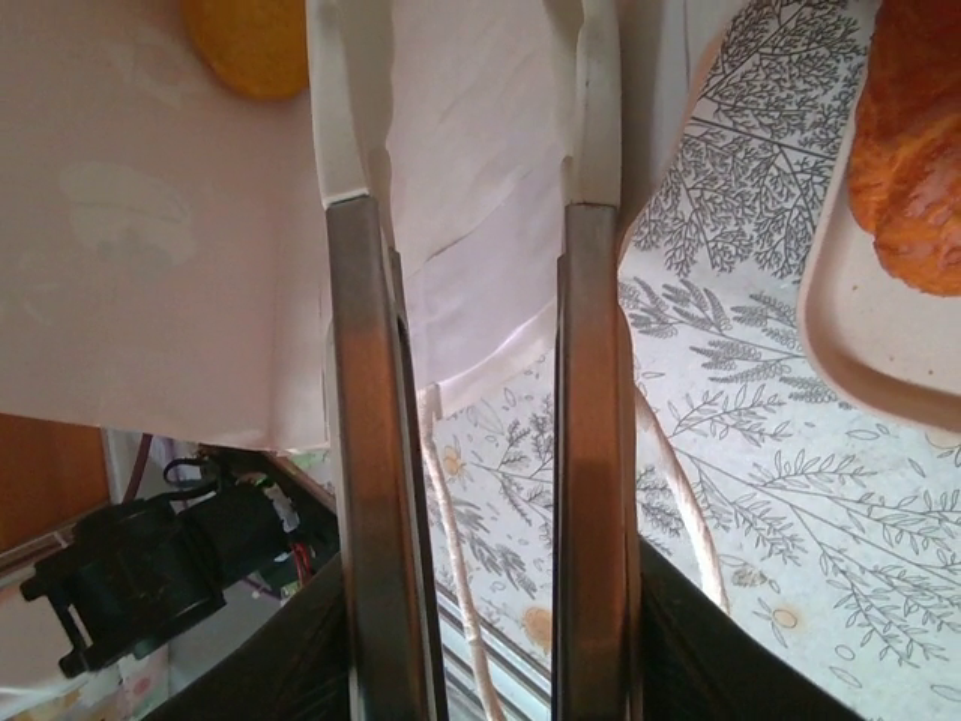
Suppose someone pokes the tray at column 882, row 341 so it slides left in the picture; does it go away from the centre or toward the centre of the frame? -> Toward the centre.
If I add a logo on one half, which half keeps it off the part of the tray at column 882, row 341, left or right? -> Left.
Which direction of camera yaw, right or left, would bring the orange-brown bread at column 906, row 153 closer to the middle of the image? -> Right.
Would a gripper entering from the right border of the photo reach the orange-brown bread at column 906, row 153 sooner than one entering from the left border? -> Yes.
